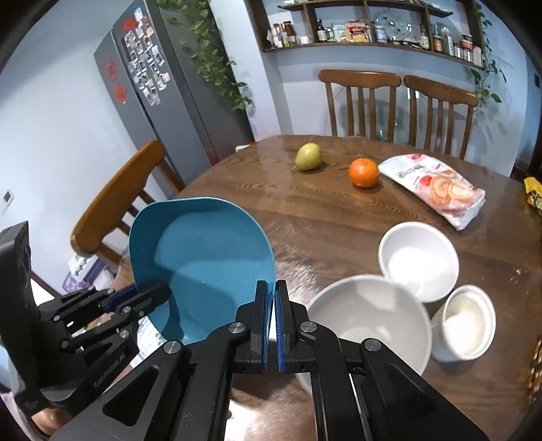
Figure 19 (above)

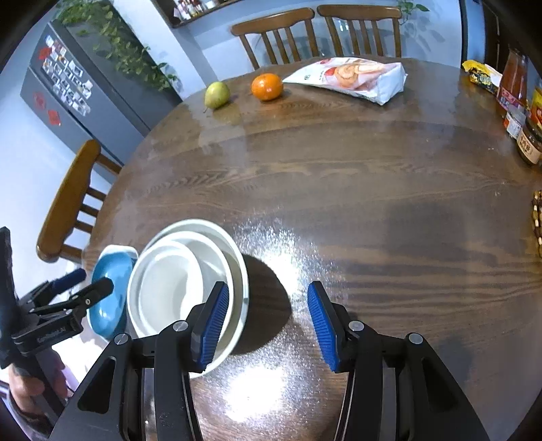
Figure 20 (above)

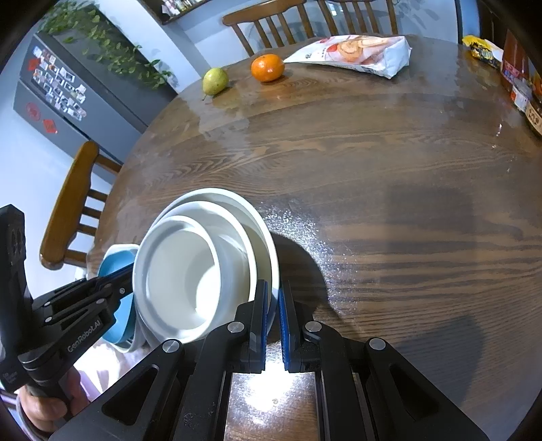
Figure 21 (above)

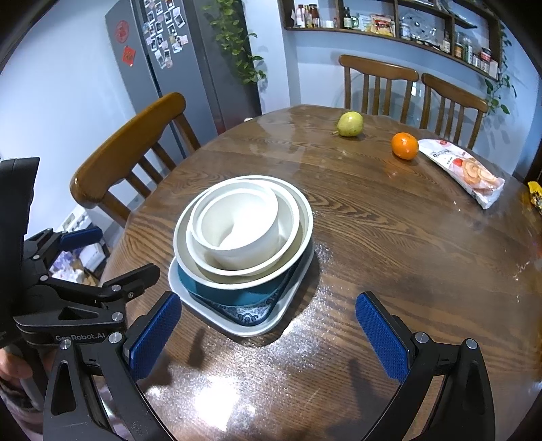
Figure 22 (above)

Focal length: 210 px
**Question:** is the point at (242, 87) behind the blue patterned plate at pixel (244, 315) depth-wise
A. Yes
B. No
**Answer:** A.

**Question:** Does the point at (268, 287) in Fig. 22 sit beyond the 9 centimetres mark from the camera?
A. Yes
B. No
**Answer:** A.

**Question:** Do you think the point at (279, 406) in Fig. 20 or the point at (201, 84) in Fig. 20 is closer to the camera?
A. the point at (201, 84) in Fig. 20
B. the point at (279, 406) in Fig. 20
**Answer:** B.

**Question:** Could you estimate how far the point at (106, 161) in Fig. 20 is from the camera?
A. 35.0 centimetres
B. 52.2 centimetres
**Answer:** B.

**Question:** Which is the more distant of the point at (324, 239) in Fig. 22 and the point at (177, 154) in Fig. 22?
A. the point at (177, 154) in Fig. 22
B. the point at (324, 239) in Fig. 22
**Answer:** A.

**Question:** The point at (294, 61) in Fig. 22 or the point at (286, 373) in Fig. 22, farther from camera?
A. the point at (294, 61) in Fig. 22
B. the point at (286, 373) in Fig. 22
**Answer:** A.

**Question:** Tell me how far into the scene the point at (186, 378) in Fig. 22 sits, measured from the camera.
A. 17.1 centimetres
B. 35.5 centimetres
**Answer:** A.

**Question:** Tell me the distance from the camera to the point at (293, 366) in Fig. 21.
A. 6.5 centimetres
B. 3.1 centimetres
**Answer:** A.

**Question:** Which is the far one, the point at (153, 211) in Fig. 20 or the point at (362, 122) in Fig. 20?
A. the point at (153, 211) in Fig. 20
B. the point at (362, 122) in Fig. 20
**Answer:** A.

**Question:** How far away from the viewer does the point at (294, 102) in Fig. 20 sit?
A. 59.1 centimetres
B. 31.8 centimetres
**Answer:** B.

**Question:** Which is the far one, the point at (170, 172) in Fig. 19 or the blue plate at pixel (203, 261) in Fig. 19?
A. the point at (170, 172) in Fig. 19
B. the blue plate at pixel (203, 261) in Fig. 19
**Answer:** A.

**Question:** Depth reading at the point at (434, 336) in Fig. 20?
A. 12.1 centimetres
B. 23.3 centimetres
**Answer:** A.

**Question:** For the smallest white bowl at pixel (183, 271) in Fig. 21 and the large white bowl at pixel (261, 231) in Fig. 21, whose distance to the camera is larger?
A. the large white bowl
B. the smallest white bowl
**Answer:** B.

